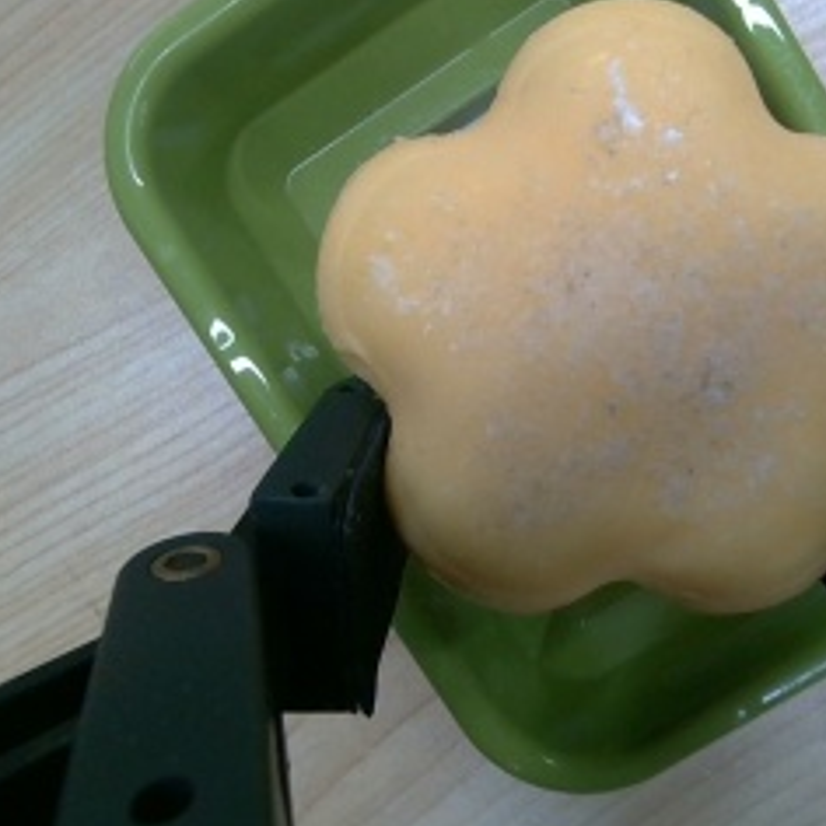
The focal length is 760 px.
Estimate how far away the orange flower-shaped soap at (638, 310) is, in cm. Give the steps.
Physical size: about 5.5 cm
Edges: (435, 573), (778, 130)
Size in pixels = sqrt((778 - 435)^2 + (573 - 130)^2) = 560 px
Distance = focal length * physical size / size in pixels = 760 * 5.5 / 560 = 7.5 cm
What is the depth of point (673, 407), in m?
0.072
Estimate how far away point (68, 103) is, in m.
0.144
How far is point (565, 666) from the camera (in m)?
0.137
